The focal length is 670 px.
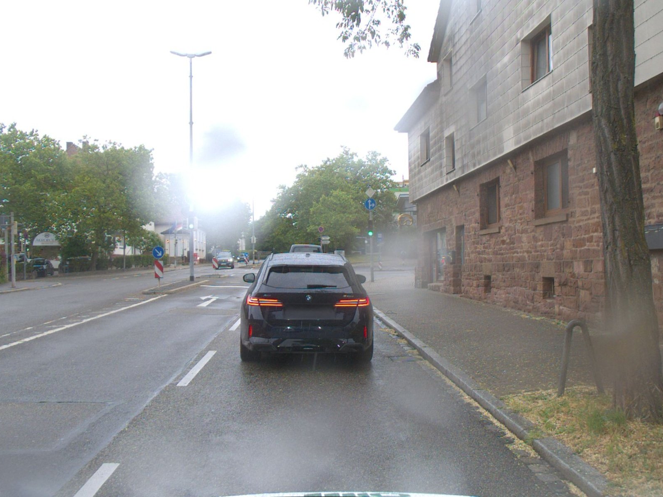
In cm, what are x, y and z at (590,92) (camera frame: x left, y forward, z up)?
(-444, 1152, 255)

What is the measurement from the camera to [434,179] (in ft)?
74.9

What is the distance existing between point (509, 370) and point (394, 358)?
5.23 ft

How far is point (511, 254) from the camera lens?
53.3 feet

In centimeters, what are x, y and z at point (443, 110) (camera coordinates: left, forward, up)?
(-354, 2126, 417)

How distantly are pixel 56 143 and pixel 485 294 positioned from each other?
47.3 metres

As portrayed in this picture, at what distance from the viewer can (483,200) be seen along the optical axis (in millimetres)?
18537

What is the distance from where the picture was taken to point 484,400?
23.1 feet

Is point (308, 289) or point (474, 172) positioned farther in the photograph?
point (474, 172)

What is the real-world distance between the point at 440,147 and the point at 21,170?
4282cm

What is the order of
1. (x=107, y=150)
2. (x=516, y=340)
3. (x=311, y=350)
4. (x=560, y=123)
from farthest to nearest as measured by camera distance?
(x=107, y=150)
(x=560, y=123)
(x=516, y=340)
(x=311, y=350)

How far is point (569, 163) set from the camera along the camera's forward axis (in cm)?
1355

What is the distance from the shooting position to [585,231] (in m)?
12.3

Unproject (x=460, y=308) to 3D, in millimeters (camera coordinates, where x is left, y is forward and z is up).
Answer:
(-3194, 16638, -1424)

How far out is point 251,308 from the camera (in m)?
8.56

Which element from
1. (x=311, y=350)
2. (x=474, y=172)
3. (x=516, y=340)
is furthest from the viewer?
(x=474, y=172)

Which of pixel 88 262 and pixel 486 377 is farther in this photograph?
pixel 88 262

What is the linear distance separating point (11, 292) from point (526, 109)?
2267cm

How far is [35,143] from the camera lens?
2143 inches

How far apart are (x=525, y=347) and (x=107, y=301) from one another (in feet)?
44.6

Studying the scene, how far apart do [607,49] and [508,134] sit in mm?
10405

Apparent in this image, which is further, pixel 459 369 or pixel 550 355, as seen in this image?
pixel 550 355

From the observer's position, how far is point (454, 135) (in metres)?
20.7
